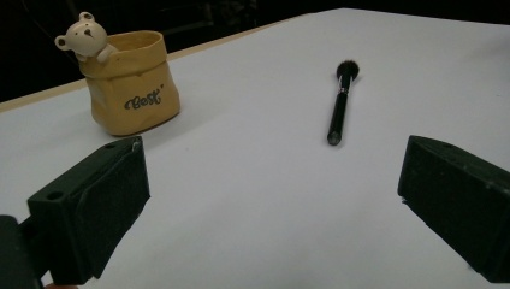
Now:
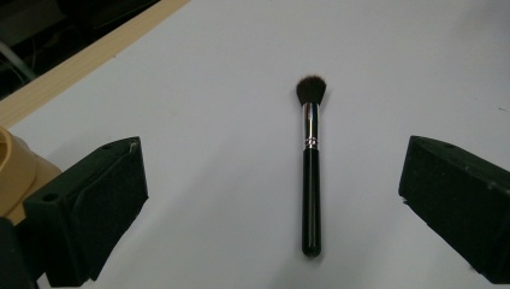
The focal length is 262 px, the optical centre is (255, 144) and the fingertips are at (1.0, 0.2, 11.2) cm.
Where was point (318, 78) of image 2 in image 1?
[353, 63]
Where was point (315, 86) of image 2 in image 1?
[351, 66]
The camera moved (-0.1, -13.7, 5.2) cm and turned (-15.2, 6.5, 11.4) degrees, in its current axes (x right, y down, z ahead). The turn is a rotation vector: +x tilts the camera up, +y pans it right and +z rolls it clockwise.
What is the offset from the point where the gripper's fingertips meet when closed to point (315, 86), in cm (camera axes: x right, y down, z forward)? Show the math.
Match in image 1: (351, 66)
Lens distortion: small
With the camera's turn undone = (351, 66) rotated by (15.2, -6.5, -11.4) degrees = (303, -31)
Shift in y = -31 - 86 = -117 px
Pixels from centre = -31 - 144 = -175 px
Depth = (focal length * move down - pixels from centre * move ahead) / shift = (262 * (-13.7) - (-175) * 5.2) / (-117) = (-3589.4 - (-910)) / (-117) = -2679.4 / (-117) = 22.9 cm
Right of the camera = (x - centre x) * depth / focal length = (315 - 255) * 22.9 / 262 = 5.2 cm
Down from the camera = (y - centre y) * depth / focal length = (86 - 144) * 22.9 / 262 = -5.1 cm
Offset = (right, down, depth) - fingertips = (5.2, -5.1, 22.9) - (1.0, 0.2, 11.2) = (4.2, -5.3, 11.7) cm
Between the fingers? no
